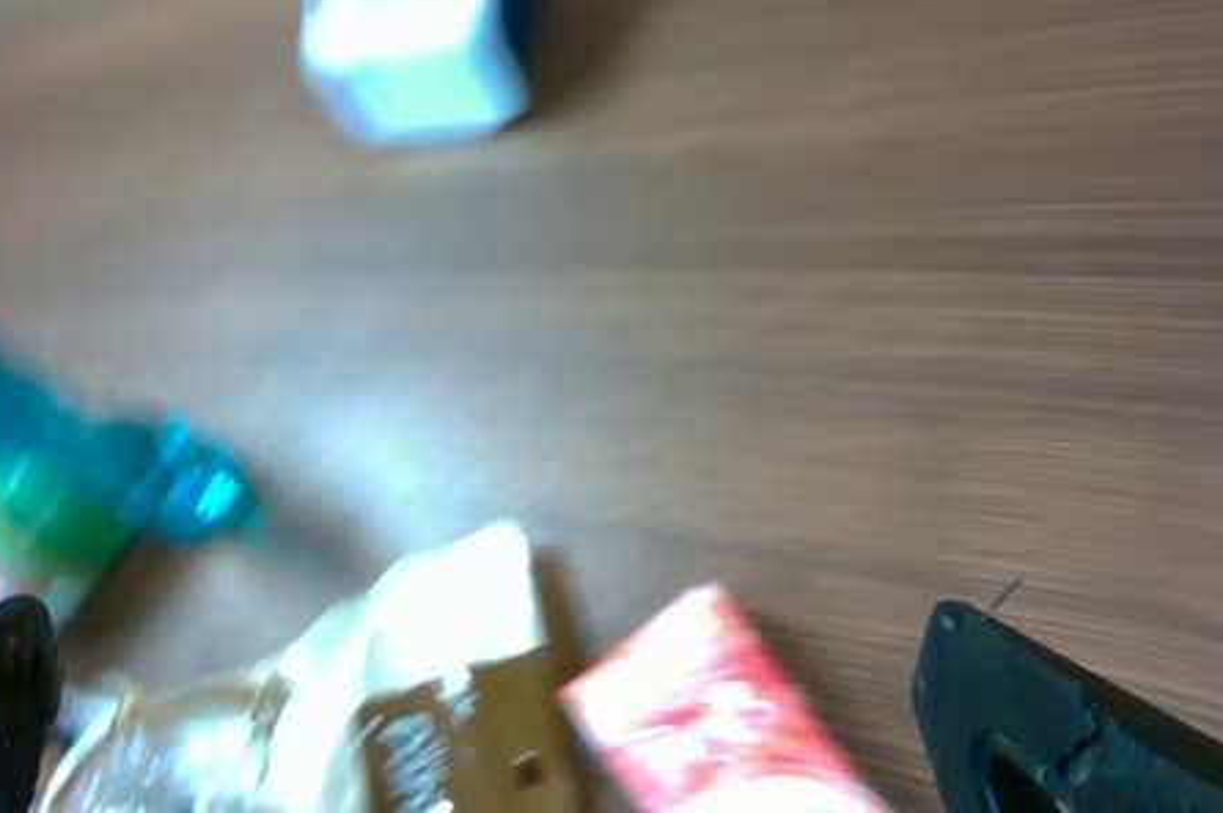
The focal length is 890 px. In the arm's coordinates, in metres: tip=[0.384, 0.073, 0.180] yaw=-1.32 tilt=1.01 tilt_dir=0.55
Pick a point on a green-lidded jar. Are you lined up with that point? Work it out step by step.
Green-lidded jar: pixel (23, 539)
Spot straight below the gripper: (761, 745)
Offset right in the image ≈ -0.269 m
Offset up in the image ≈ 0.075 m
Image right, in the arm's axes = (cos(yaw), sin(yaw)) = (cos(-1.32), sin(-1.32)) = (0.248, -0.969)
Image up, in the arm's axes = (-sin(yaw), cos(yaw)) = (0.969, 0.248)
Move = offset right · image right + offset up · image up = -0.269 · (0.248, -0.969) + 0.075 · (0.969, 0.248) = (0.006, 0.279) m
Target = tip + move = (0.384, 0.073) + (0.006, 0.279) = (0.390, 0.352) m
Length of the move = √(0.006² + 0.279²) = 0.279 m
Lined up (within 0.02 m)? 0.279 ≥ 0.02, so no
